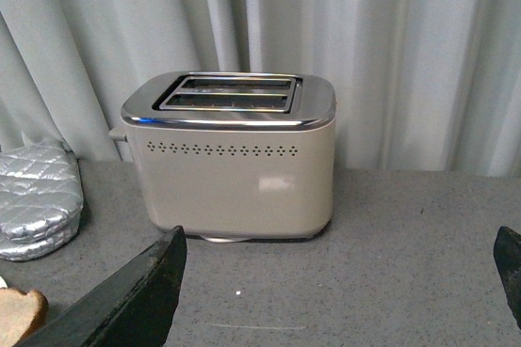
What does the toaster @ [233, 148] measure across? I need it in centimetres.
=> 23.2 cm or so.
